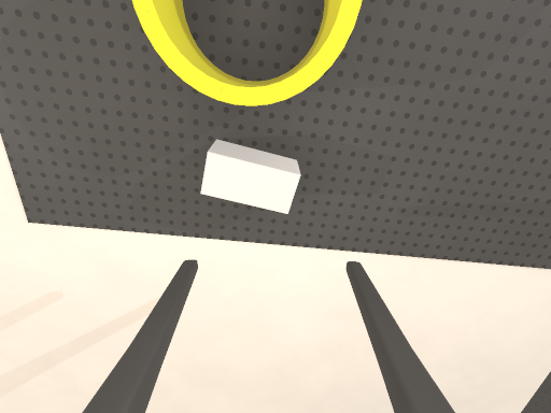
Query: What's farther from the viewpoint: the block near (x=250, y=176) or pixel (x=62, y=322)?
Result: pixel (x=62, y=322)
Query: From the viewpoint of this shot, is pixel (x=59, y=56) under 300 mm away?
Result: Yep
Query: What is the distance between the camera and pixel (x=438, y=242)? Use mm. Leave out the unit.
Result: 223
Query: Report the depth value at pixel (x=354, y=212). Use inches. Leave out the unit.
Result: 8.3
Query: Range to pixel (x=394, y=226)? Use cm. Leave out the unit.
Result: 21.6
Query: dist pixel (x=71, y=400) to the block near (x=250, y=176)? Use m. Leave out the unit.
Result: 0.344
